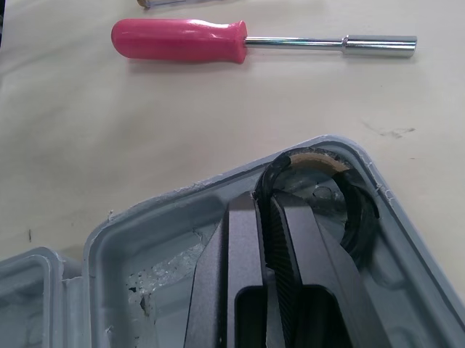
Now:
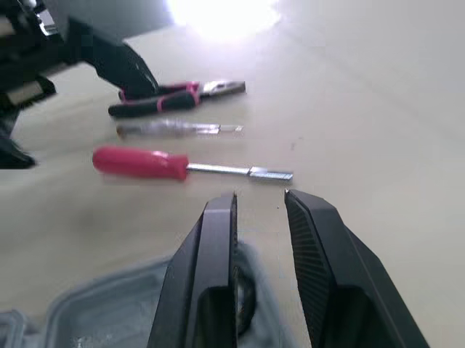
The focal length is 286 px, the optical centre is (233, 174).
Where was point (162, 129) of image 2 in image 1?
out of view
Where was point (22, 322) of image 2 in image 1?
[58, 263]
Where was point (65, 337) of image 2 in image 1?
[113, 276]
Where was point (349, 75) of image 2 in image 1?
out of view
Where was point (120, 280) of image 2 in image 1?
[174, 206]
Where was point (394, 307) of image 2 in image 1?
on the gripper
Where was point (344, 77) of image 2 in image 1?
out of view
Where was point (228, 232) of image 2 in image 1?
on the gripper
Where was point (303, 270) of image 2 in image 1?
on the gripper
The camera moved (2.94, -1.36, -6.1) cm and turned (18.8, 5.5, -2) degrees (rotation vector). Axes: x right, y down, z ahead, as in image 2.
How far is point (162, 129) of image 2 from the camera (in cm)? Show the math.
Same point in image 1: out of view, so can't triangulate
Depth by eye ~ 28.3 cm
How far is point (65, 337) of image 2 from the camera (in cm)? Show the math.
Same point in image 1: (113, 276)
Lens distortion: small
Corrected for the turn = (113, 276) rotated by (-18.8, -5.5, 2) degrees = (43, 405)
Disparity in y = 405 - 337 = 68 px
Pixels from centre = 405 - 174 = 231 px
Depth = (focal length * move down - pixels from centre * move ahead) / disparity = (286 * (-1.36) - 231 * (-6.1)) / 68 = (-388.96 - (-1409.1)) / 68 = 1020.14 / 68 = 15.0 cm
